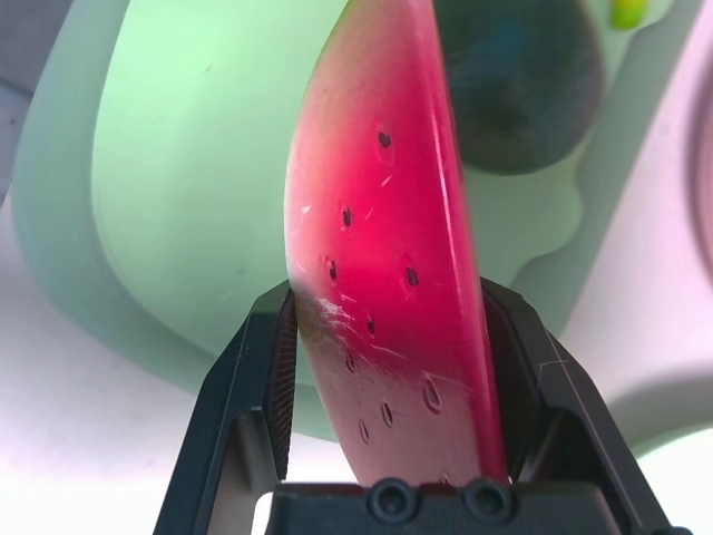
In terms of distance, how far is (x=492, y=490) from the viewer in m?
0.07

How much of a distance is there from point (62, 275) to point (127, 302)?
0.03 m

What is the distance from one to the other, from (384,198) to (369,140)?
0.042 ft

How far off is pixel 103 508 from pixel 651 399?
21.1cm

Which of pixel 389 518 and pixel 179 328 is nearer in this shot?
pixel 389 518

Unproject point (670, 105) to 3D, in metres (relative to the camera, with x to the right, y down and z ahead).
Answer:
(0.121, -0.062, 0.165)

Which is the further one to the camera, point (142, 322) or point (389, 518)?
point (142, 322)

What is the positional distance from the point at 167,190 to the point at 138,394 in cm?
7.7

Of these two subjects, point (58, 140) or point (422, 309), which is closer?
point (422, 309)

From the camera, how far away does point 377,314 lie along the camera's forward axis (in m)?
0.10

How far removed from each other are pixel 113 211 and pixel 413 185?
0.13 m

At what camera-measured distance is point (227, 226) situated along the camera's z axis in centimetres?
16.3

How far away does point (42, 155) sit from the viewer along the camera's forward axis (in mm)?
160

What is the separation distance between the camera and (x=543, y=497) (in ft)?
0.21

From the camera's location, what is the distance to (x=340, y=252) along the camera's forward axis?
0.11 metres

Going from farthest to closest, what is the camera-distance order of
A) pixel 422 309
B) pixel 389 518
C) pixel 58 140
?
pixel 58 140
pixel 422 309
pixel 389 518

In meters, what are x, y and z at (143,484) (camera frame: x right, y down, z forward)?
(-0.078, 0.082, 0.164)

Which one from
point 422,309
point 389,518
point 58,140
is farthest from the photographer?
point 58,140

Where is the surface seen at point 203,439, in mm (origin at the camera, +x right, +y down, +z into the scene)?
(-28, 32, 82)

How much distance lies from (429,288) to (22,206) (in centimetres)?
15.8

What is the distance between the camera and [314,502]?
6.5 cm

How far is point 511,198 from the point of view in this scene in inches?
6.46

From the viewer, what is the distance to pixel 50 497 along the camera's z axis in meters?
0.16
